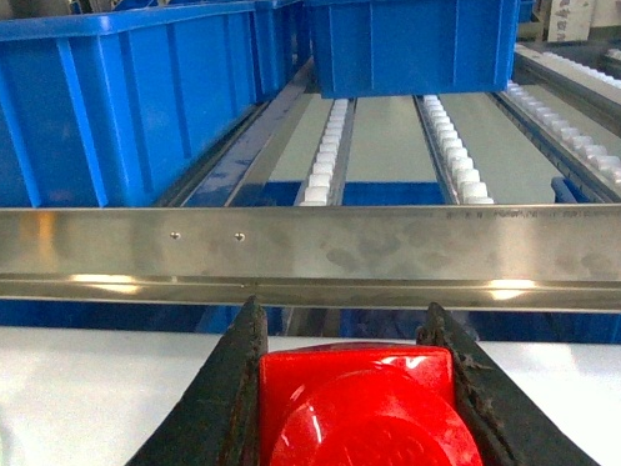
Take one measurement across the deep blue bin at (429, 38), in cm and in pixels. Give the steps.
Actual size ≈ 32.2 cm
Edge pixels: (312, 44), (515, 34)
Size in the image = √((515 - 312)² + (44 - 34)²) = 203 px
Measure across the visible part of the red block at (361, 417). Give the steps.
Actual size ≈ 2.9 cm
Edge pixels: (260, 417), (459, 417)
Size in the image = 459 - 260 = 199 px
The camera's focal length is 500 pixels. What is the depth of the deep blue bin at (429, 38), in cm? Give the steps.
Depth = focal length × actual size / size in the image = 500 × 32.2 / 203 = 79.3 cm
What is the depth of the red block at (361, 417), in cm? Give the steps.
Depth = focal length × actual size / size in the image = 500 × 2.9 / 199 = 7.3 cm
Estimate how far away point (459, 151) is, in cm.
57.5
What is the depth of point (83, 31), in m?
0.368
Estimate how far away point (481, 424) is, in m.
0.069
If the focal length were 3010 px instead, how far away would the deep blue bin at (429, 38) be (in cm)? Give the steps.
Depth = focal length × actual size / size in the image = 3010 × 32.2 / 203 = 477.4 cm
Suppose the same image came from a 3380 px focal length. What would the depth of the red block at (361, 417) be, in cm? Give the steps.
Depth = focal length × actual size / size in the image = 3380 × 2.9 / 199 = 49.3 cm
